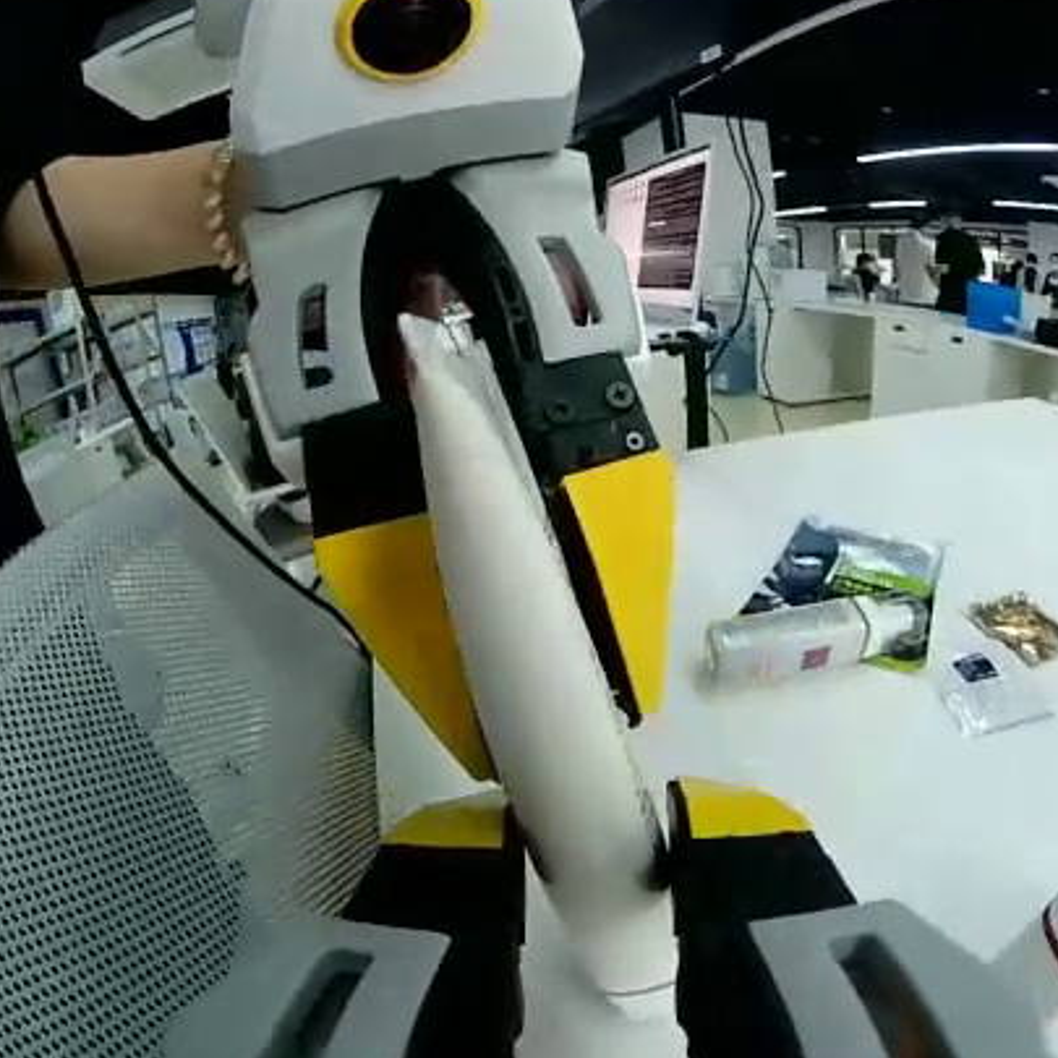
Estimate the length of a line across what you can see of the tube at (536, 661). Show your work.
Real span ≈ 2.1 cm
Edges: (468, 689), (589, 640)
Span in the image = √((589 - 468)² + (689 - 640)²) = 131 px
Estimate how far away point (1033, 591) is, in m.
0.302
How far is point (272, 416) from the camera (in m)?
0.088
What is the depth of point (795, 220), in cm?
474.6
